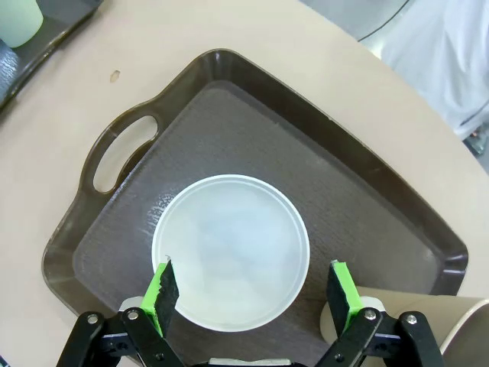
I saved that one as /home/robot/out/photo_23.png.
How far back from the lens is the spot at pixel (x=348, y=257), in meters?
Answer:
Somewhere near 0.255 m.
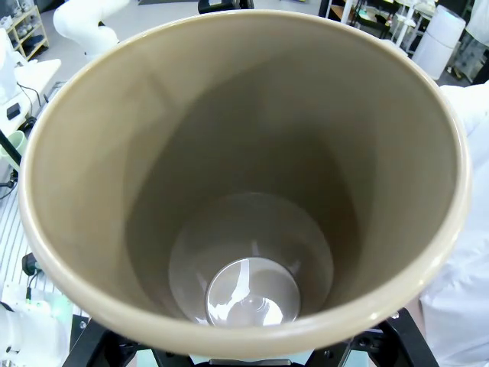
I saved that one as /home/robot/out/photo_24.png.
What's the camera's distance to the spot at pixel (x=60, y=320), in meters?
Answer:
I'd say 0.469 m.
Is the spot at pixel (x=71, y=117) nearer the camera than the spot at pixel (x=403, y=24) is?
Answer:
Yes.
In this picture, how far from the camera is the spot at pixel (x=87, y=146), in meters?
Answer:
Looks like 0.084 m.
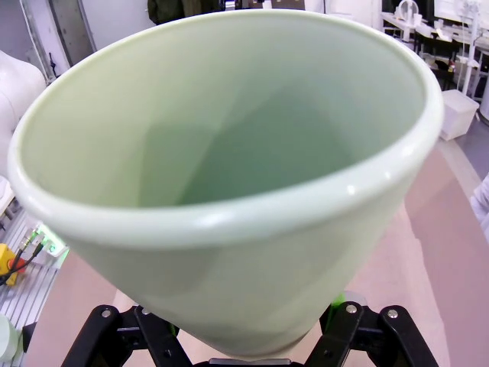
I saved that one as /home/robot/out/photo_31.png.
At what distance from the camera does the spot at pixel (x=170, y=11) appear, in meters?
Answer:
2.807 m.
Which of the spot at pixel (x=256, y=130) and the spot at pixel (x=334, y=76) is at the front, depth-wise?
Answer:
The spot at pixel (x=334, y=76), it seems.
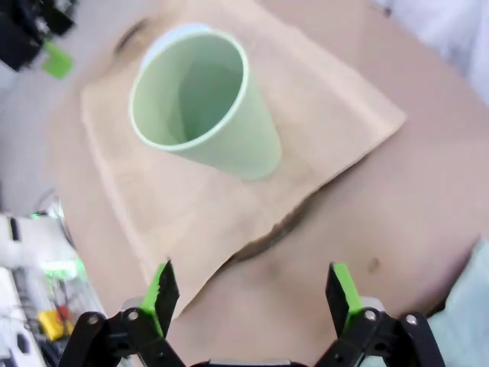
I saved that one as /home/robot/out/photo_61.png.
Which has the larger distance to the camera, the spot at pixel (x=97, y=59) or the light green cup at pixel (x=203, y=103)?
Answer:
The spot at pixel (x=97, y=59).
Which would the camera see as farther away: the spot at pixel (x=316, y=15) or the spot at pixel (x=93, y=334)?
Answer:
It's the spot at pixel (x=316, y=15).
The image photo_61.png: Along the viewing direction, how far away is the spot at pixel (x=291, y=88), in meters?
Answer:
Somewhere near 0.303 m.
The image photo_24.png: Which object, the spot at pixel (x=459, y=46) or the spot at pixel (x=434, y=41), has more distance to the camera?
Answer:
The spot at pixel (x=459, y=46), by depth.
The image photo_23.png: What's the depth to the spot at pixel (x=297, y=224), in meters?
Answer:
Close to 0.207 m.
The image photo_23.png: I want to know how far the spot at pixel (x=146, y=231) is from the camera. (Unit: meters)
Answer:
0.234 m or so.
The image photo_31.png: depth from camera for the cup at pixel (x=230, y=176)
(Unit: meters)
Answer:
It's about 0.135 m away.
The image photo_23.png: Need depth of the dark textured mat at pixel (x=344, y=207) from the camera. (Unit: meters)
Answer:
I'd estimate 0.263 m.
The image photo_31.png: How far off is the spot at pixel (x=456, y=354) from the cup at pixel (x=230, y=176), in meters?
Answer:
Straight line: 0.273 m.
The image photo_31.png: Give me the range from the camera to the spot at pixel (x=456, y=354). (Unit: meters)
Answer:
Around 0.179 m.
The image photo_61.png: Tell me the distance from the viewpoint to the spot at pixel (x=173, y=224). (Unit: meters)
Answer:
About 0.321 m from the camera.
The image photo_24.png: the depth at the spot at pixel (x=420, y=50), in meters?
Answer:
2.379 m or so.
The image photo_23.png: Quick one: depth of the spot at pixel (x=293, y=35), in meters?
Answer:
Roughly 0.293 m from the viewpoint.
